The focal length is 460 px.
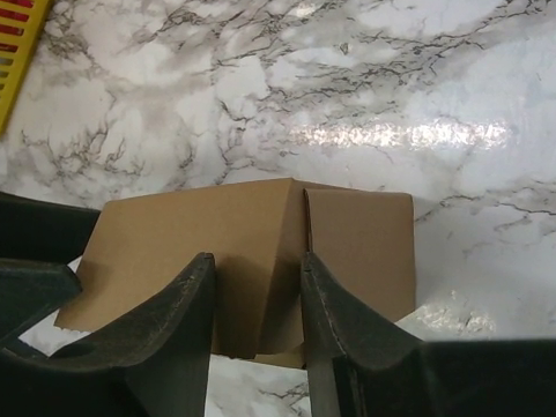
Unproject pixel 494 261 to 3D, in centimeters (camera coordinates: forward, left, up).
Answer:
(21.1, -10.1, -2.5)

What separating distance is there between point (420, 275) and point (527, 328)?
0.053 m

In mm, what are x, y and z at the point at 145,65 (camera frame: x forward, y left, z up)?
(348, 103, 111)

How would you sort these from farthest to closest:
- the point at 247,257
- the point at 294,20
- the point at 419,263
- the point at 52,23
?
1. the point at 52,23
2. the point at 294,20
3. the point at 419,263
4. the point at 247,257

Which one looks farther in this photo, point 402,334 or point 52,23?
point 52,23

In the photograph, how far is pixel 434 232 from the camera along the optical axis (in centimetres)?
22.7

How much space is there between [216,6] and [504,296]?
0.249 m

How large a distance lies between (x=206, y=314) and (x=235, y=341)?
2.3 centimetres

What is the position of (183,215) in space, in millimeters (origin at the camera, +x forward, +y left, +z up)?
(175, 36, -3)

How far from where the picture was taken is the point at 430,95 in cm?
22.5

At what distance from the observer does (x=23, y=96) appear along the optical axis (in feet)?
1.502

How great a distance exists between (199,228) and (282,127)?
0.128 meters

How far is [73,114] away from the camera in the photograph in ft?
1.334

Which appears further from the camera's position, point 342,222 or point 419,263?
point 419,263

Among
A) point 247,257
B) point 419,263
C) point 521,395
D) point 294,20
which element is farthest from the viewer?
point 294,20

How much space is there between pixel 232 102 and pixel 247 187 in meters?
0.154

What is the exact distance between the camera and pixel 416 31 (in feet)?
0.747

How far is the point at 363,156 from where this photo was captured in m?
0.247

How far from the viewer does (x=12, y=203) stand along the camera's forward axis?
0.223 m

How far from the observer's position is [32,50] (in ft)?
1.439

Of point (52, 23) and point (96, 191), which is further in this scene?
point (52, 23)

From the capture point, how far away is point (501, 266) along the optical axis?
0.209 metres

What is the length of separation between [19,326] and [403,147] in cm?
19.3
